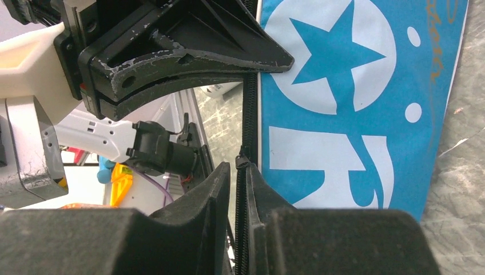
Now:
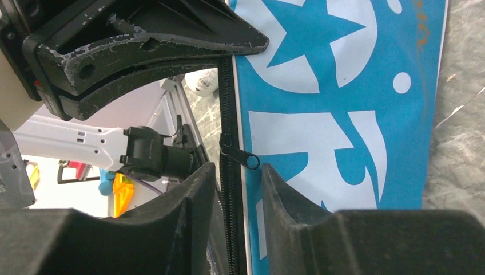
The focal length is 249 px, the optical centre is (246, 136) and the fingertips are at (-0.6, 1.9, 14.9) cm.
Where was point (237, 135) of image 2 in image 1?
[257, 148]
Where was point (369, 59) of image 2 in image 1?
[385, 88]
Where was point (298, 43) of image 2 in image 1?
[321, 66]
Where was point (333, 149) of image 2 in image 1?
[347, 170]
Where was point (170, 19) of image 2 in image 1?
[203, 33]
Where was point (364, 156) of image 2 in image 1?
[374, 180]
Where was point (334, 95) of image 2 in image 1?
[350, 118]
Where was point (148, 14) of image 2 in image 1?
[184, 27]
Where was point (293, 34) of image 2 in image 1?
[318, 57]
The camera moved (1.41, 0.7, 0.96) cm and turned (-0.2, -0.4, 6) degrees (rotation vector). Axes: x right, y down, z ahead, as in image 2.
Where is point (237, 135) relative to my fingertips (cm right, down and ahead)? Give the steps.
Match in image 1: (257, 148)
Lens distortion: small
Corrected for the turn = (257, 148) rotated by (0.2, 0.4, -6) degrees = (260, 146)
Disparity in x = 260 - 237 = 23 px
Pixels from centre = 260 - 246 = 14 px
Depth = (focal length * move right - pixels from centre * move ahead) / disparity = (249 * 1.41 - 14 * 0.96) / 23 = (351.09 - 13.44) / 23 = 337.65 / 23 = 14.7 cm
Right of the camera = (x - centre x) * depth / focal length = (237 - 246) * 14.7 / 249 = -0.5 cm
Down from the camera = (y - centre y) * depth / focal length = (135 - 136) * 14.7 / 249 = -0.1 cm
Offset = (right, down, depth) - fingertips = (-0.5, -0.1, 14.7) - (-0.6, 1.9, 14.9) = (0.1, -2.0, -0.2) cm
Between the fingers? maybe
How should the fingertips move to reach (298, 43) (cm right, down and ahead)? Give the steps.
Match in image 1: (321, 66)
Lens distortion: small
Corrected for the turn = (321, 66) rotated by (0.2, 0.4, -6) degrees = (315, 57)
Disparity in x = 315 - 298 = 17 px
Pixels from centre = 315 - 246 = 69 px
Depth = (focal length * move right - pixels from centre * move ahead) / disparity = (249 * 1.41 - 69 * 0.96) / 17 = (351.09 - 66.24) / 17 = 284.85 / 17 = 16.8 cm
Right of the camera = (x - centre x) * depth / focal length = (298 - 246) * 16.8 / 249 = 3.5 cm
Down from the camera = (y - centre y) * depth / focal length = (43 - 136) * 16.8 / 249 = -6.3 cm
Offset = (right, down, depth) - fingertips = (3.5, -6.3, 16.8) - (-0.6, 1.9, 14.9) = (4.1, -8.2, 1.9) cm
Between the fingers? no
